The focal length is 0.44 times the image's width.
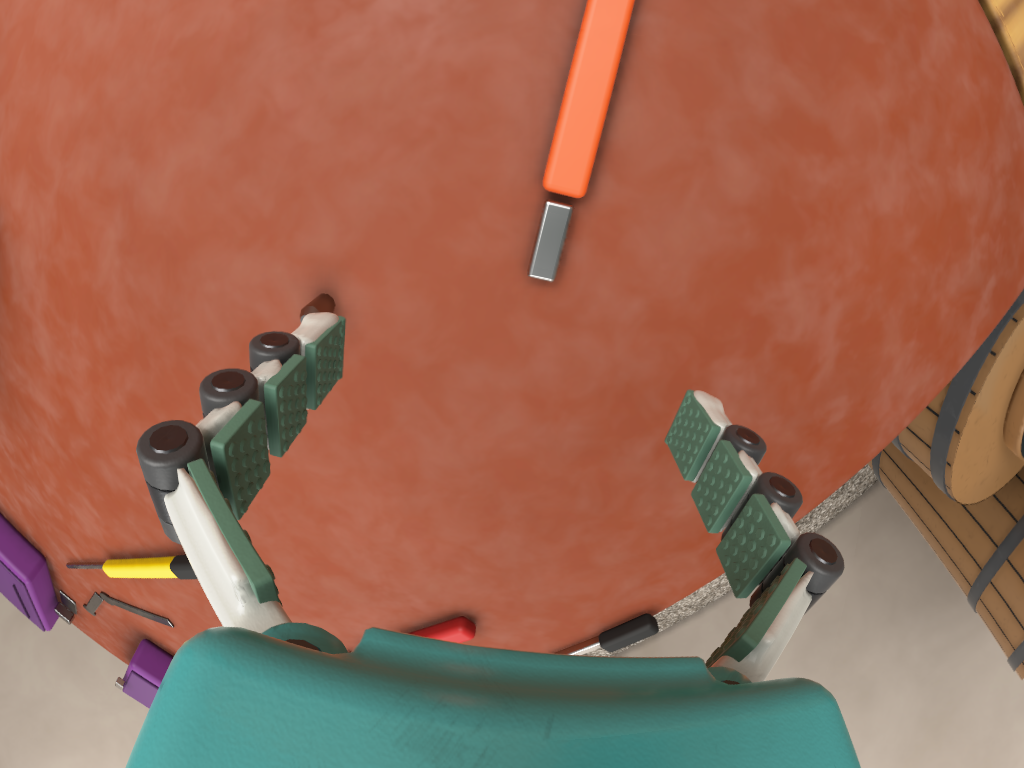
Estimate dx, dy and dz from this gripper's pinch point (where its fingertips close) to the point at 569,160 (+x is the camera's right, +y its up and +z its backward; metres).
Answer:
(0.031, 0.125, -0.083)

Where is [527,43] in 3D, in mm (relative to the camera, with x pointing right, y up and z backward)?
(9, 196, -211)

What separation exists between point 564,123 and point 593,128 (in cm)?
1.6

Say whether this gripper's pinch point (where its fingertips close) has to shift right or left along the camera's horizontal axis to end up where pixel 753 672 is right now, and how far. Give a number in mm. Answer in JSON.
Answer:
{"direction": "right", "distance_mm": 42}

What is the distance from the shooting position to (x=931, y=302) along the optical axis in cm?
27.5

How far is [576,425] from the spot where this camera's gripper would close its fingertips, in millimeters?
192

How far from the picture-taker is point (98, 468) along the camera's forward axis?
37.7 cm

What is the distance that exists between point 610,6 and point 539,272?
0.169 meters

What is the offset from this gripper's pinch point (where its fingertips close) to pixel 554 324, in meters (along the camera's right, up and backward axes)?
(0.027, 0.038, -0.146)

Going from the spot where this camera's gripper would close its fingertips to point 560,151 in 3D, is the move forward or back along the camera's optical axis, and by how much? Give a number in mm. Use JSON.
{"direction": "forward", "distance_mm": 81}

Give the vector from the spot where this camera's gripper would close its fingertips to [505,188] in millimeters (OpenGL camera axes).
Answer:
(-5, 116, -105)

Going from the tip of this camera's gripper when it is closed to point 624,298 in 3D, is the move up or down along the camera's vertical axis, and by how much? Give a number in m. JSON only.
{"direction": "up", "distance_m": 0.055}

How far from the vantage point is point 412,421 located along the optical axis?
333 millimetres

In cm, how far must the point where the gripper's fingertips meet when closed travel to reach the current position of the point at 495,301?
14.9

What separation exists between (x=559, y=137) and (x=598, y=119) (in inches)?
0.97

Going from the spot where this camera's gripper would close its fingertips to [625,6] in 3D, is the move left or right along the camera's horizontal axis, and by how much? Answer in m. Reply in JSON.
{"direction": "right", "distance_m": 0.062}

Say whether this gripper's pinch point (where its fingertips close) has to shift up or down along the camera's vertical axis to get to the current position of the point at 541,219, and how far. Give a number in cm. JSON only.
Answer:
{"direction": "up", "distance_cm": 9.6}

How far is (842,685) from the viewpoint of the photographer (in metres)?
0.999

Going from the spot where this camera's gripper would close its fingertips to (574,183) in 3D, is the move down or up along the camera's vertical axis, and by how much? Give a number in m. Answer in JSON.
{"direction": "up", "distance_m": 0.113}

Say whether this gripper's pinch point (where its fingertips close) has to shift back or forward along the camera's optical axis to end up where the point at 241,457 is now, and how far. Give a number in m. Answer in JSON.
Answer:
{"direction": "back", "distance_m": 0.066}
